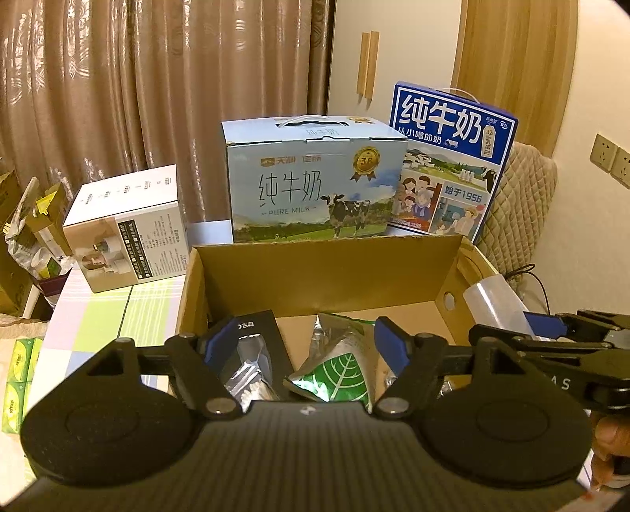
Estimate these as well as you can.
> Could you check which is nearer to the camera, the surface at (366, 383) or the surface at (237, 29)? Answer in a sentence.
Of the surface at (366, 383) and the surface at (237, 29), the camera is closer to the surface at (366, 383).
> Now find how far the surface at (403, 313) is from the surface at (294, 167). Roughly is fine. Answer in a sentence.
The Euclidean distance from the surface at (294, 167) to the surface at (403, 313) measures 0.25 metres.
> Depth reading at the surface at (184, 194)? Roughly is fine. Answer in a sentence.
The surface at (184, 194) has a depth from the camera of 1.31 metres.
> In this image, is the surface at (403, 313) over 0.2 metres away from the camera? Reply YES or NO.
YES.
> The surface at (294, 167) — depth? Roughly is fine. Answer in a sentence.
From where the picture was taken, the surface at (294, 167) is about 0.39 metres away.
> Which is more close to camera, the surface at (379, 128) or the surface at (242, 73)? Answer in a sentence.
Comparing the surface at (379, 128) with the surface at (242, 73), the nearer to the camera is the surface at (379, 128).
